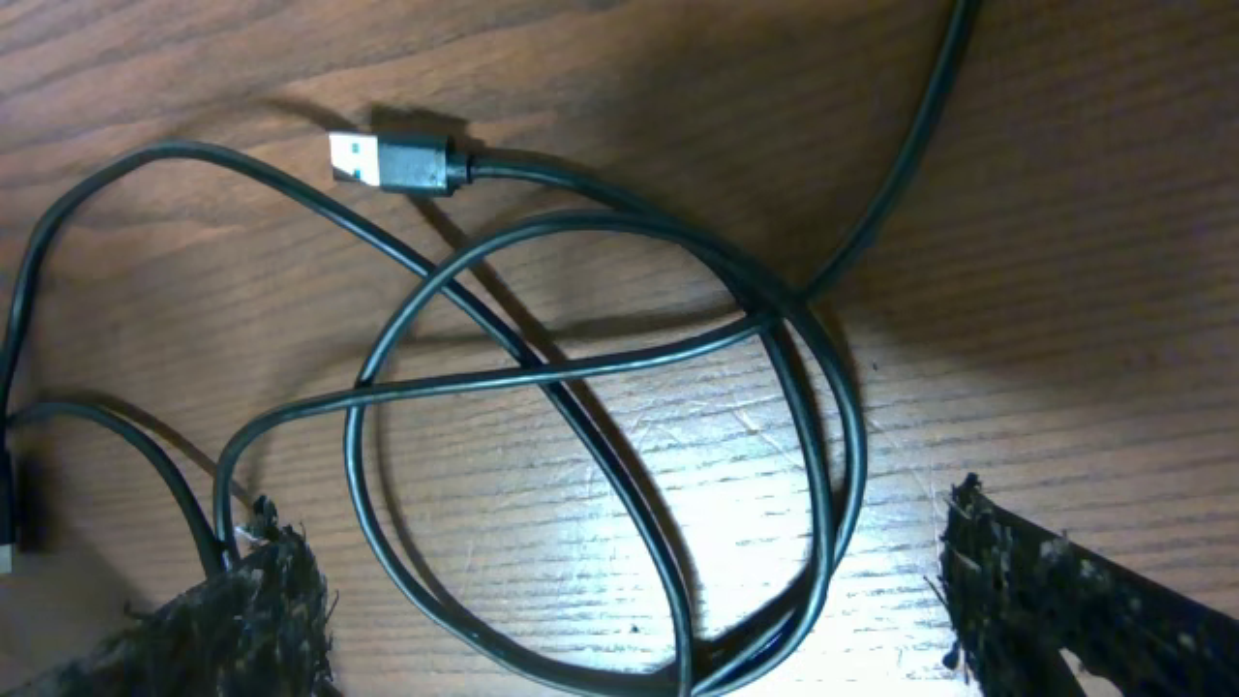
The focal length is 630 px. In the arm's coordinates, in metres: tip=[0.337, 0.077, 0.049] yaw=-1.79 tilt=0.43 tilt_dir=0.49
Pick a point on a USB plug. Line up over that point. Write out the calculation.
USB plug: at (415, 165)
Spot straight below the gripper: (686, 465)
Gap right in the image ≈ -0.065 m
Gap up in the image ≈ 0.072 m
Image right, in the arm's axes = (cos(yaw), sin(yaw)) = (cos(-1.79), sin(-1.79)) = (-0.217, -0.976)
Image up, in the arm's axes = (-sin(yaw), cos(yaw)) = (0.976, -0.217)
Move = gap right × image right + gap up × image up = -0.065 × (-0.217, -0.976) + 0.072 × (0.976, -0.217) = (0.084, 0.048) m
Target = tip + move = (0.337, 0.077) + (0.084, 0.048) = (0.421, 0.125) m
Length of the move = √(0.084² + 0.048²) = 0.097 m
Lined up before the move (within 0.02 m)? 0.097 ≥ 0.02, so no
